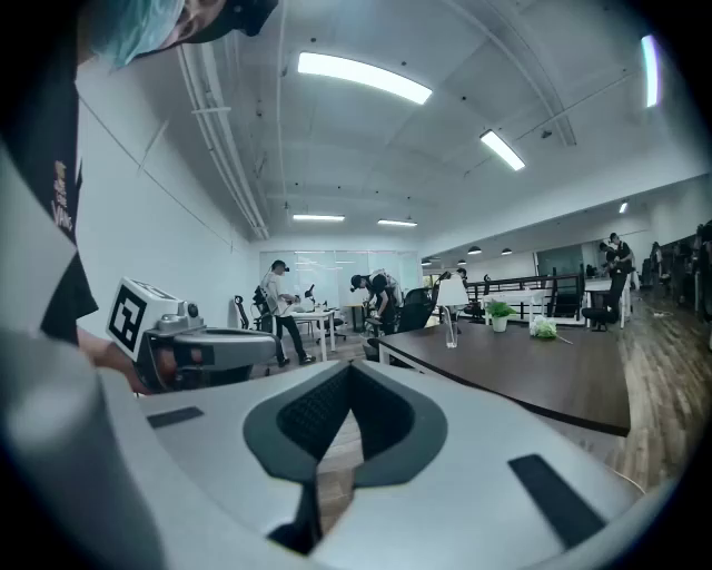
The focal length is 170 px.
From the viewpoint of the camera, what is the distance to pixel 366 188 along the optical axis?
164.00 inches

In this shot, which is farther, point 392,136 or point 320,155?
point 320,155

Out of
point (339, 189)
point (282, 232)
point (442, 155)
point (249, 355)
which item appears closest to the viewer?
point (249, 355)

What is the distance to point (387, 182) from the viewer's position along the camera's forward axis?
3.905m

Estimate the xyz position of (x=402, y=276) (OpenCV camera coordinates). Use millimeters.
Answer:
(1604, -192, 5695)

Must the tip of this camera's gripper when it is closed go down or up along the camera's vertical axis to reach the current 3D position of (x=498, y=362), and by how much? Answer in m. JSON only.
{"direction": "down", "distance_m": 0.273}

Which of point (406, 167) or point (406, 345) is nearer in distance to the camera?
point (406, 345)

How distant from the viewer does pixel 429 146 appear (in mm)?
2624

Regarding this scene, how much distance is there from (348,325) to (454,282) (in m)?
4.241

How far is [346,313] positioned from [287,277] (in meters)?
2.011

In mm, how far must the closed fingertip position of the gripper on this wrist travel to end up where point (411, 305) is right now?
1518

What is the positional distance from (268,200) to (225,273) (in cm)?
225.4

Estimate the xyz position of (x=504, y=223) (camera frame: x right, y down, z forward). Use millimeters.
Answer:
(3468, -1377, 3048)

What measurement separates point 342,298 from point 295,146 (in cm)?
400.7

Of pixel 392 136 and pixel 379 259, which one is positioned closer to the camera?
pixel 392 136

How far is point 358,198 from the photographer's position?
14.088ft

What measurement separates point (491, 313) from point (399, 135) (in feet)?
10.530

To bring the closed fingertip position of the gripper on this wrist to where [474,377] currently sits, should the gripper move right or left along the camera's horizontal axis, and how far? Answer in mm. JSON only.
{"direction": "right", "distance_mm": 420}

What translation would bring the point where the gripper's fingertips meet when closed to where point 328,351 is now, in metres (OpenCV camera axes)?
(-0.521, 1.295, 3.016)

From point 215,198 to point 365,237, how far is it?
422.2cm

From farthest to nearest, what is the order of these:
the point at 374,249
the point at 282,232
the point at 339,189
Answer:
the point at 374,249, the point at 282,232, the point at 339,189

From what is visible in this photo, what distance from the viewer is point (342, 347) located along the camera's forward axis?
329.7 cm

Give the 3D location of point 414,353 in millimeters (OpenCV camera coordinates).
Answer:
(301, 366, 800)

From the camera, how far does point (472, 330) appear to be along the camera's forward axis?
104.6 cm

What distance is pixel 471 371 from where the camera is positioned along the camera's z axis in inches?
20.36

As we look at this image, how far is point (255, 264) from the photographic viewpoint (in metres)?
4.313

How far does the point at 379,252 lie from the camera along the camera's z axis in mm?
5541
